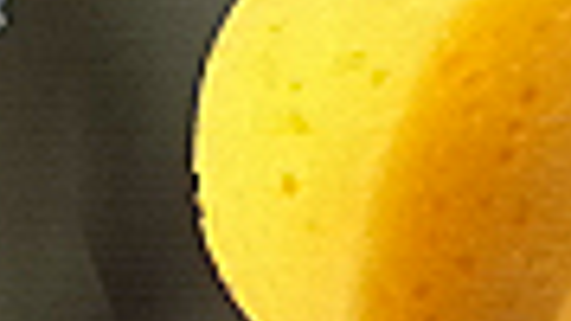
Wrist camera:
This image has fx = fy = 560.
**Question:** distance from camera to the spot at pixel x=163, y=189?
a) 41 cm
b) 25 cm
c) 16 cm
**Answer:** b

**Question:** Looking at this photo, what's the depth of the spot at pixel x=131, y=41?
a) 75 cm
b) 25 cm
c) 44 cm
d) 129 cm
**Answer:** b

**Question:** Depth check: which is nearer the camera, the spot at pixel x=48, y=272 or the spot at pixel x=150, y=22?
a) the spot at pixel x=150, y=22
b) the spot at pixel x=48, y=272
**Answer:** a

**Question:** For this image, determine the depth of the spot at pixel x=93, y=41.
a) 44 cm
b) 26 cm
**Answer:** b

